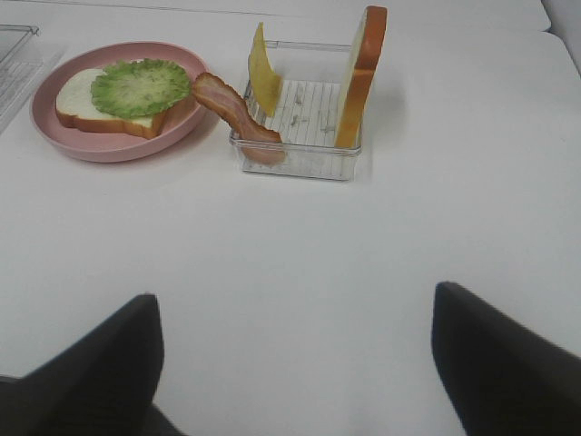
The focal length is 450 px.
Of the surface at (265, 106) and the surface at (240, 390), the camera is farther from the surface at (265, 106).
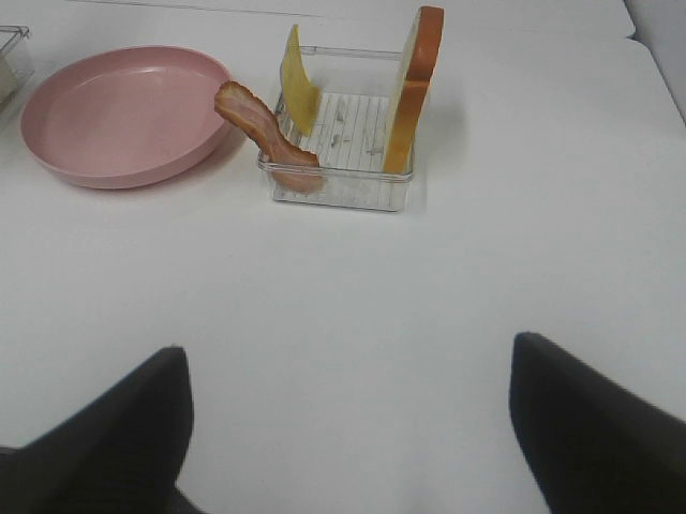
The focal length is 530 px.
Of the surface at (636, 150) and the surface at (274, 165), the camera is farther from the surface at (636, 150).
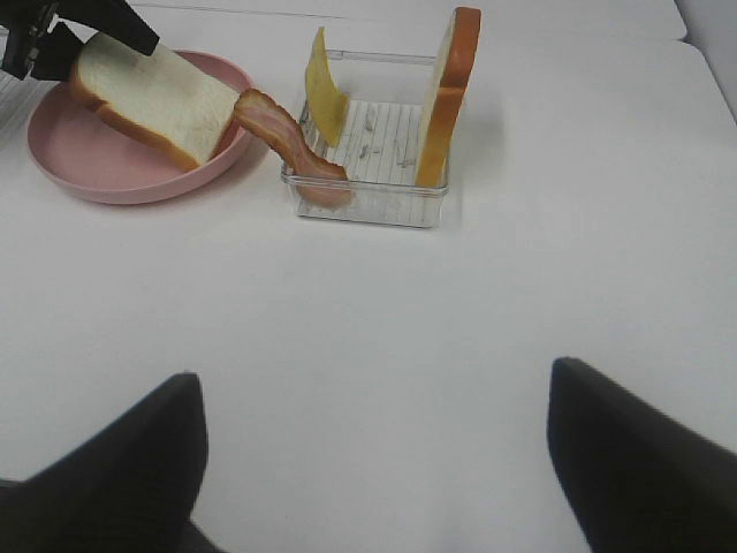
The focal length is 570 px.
Of the surface at (36, 228) and the surface at (118, 487), the camera is farther from the surface at (36, 228).
